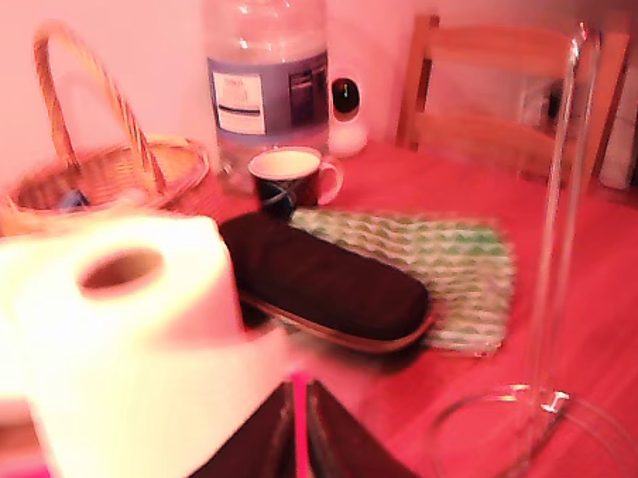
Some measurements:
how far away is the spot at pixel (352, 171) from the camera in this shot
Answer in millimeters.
875 millimeters

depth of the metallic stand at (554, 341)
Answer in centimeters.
53.9 centimeters

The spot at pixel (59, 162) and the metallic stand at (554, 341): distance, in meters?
0.515 meters

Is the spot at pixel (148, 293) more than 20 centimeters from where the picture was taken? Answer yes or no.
yes

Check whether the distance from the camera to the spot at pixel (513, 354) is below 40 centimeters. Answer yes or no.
no

